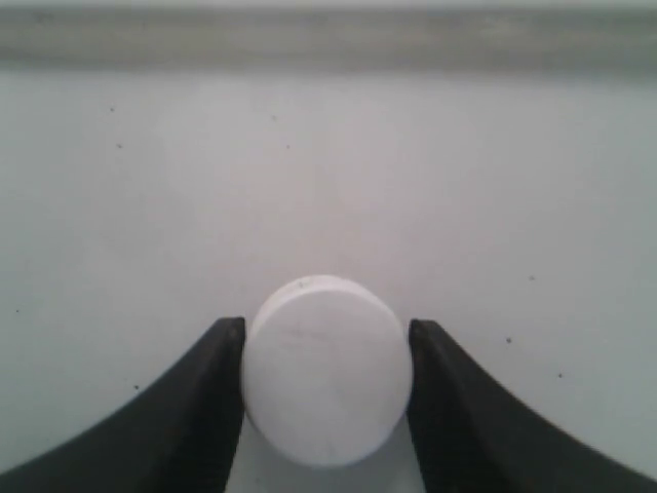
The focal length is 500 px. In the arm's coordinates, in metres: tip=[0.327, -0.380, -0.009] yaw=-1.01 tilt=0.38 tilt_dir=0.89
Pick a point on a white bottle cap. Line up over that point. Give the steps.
White bottle cap: pixel (326, 380)
Where the gripper would land: (342, 339)
Gap right in the image ≈ 0.001 m
Gap up in the image ≈ 0.000 m
Image right, in the arm's axes = (cos(yaw), sin(yaw)) = (cos(-1.01), sin(-1.01)) = (0.532, -0.847)
Image up, in the arm's axes = (-sin(yaw), cos(yaw)) = (0.847, 0.532)
Move = gap right * image right + gap up * image up = 0.001 * (0.532, -0.847) + 0.000 * (0.847, 0.532) = (0.001, -0.001) m
Target = tip + move = (0.327, -0.380) + (0.001, -0.001) = (0.328, -0.381) m
Distance to move = sqrt(0.001^2 + (-0.001)^2) = 0.001 m
Already lined up (within 0.02 m)? 0.001 < 0.02, so yes
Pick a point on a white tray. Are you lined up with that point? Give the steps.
White tray: pixel (329, 154)
Where the gripper would land: (342, 339)
Gap right in the image ≈ -0.004 m
Gap up in the image ≈ 0.051 m
Image right, in the arm's axes = (cos(yaw), sin(yaw)) = (cos(-1.01), sin(-1.01)) = (0.532, -0.847)
Image up, in the arm's axes = (-sin(yaw), cos(yaw)) = (0.847, 0.532)
Move = gap right * image right + gap up * image up = -0.004 * (0.532, -0.847) + 0.051 * (0.847, 0.532) = (0.041, 0.031) m
Target = tip + move = (0.327, -0.380) + (0.041, 0.031) = (0.368, -0.349) m
Distance to move = sqrt(0.041^2 + 0.031^2) = 0.051 m
Lined up (within 0.02 m)? 0.051 >= 0.02, so no
